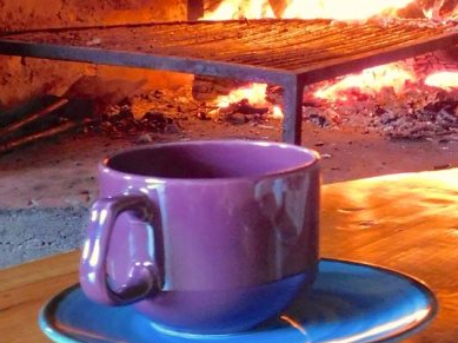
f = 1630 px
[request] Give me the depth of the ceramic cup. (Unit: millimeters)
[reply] The camera is separated from the ceramic cup by 649 mm.
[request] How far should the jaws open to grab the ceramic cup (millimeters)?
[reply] The span of the ceramic cup from edge to edge is 77 mm.
